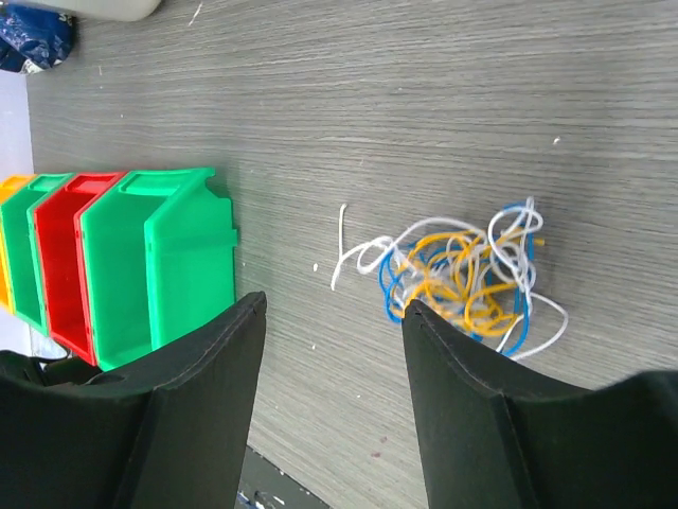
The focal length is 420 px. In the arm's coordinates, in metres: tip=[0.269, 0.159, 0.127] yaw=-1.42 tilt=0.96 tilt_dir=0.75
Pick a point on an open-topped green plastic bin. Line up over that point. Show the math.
Open-topped green plastic bin: at (159, 235)
Spot straight below the gripper: (421, 278)
Gap right in the image: about -0.185 m
Gap up in the image: about 0.011 m
Image right, in the arm's axes = (cos(yaw), sin(yaw)) = (cos(-1.42), sin(-1.42)) = (0.150, -0.989)
Image up, in the arm's axes = (-sin(yaw), cos(yaw)) = (0.989, 0.150)
Move = gap right * image right + gap up * image up = -0.185 * (0.150, -0.989) + 0.011 * (0.989, 0.150) = (-0.017, 0.185) m
New position = tip + move = (0.269, 0.159) + (-0.017, 0.185) = (0.252, 0.344) m
Length of the move = sqrt((-0.017)^2 + 0.185^2) = 0.186 m
Lined up to begin with (within 0.02 m)? 0.186 >= 0.02, so no
